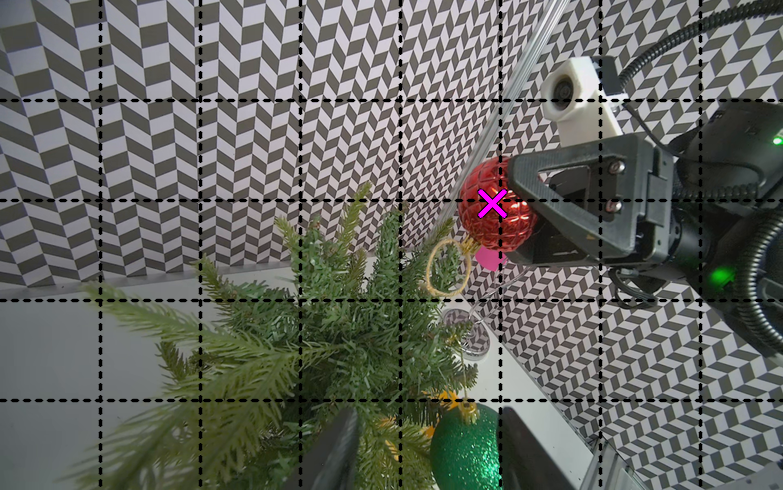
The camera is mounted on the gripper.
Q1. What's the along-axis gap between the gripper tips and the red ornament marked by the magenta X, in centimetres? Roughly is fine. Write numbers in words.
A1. nine centimetres

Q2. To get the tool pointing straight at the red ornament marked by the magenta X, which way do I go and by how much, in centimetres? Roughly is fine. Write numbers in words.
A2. right: five centimetres / up: four centimetres

